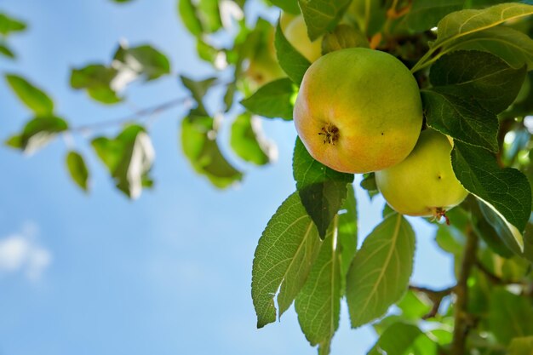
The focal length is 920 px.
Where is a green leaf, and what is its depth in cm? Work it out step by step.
Pixel: (283, 259)
Edge pixels: (260, 327), (298, 196)
Span in the image = sqrt((298 - 260)^2 + (327 - 196)^2) = 136 px
Real span: about 7.9 cm
Distance = focal length * real span / span in the image = 920 * 7.9 / 136 = 53.4 cm
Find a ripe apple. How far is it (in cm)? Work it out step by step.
Pixel: (358, 111)
Edge pixels: (299, 95), (420, 126)
Span in the image = sqrt((420 - 299)^2 + (126 - 95)^2) = 125 px
Real span: about 6.5 cm
Distance = focal length * real span / span in the image = 920 * 6.5 / 125 = 47.8 cm
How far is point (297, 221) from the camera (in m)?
0.537
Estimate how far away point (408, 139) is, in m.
0.486
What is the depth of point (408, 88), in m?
0.481
